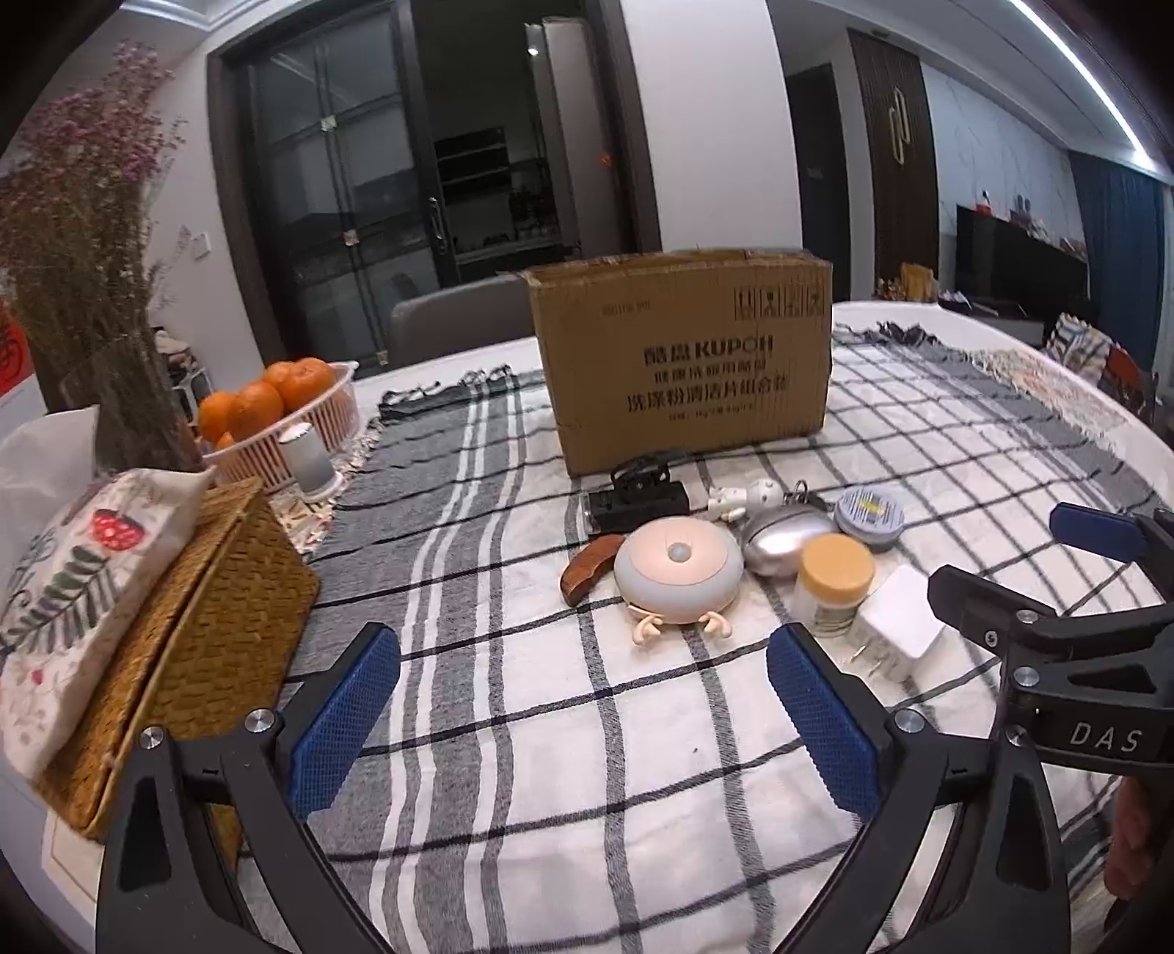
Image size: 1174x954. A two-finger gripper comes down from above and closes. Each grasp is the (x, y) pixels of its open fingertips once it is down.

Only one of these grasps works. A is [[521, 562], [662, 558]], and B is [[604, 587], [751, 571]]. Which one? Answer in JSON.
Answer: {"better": "B", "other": "finger_hits_object"}

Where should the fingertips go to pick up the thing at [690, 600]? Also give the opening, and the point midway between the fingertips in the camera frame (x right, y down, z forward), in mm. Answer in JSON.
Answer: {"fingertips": [[597, 589], [761, 588]], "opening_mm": 90, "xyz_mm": [52, 49, 237]}

